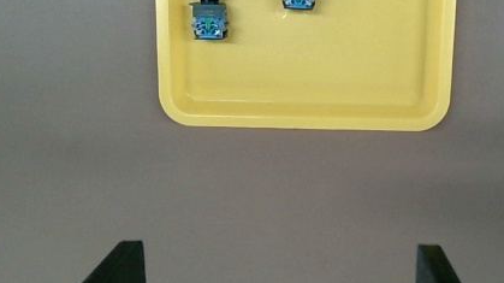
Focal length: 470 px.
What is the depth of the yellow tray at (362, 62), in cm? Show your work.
True span ~ 33.7 cm
Edges: (156, 5), (453, 10)
Span in the image = sqrt((453 - 156)**2 + (10 - 5)**2) = 297 px
Depth = focal length * true span / span in the image = 470 * 33.7 / 297 = 53.3 cm
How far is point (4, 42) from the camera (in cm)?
56.2
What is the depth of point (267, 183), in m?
0.58
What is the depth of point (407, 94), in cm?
56.0
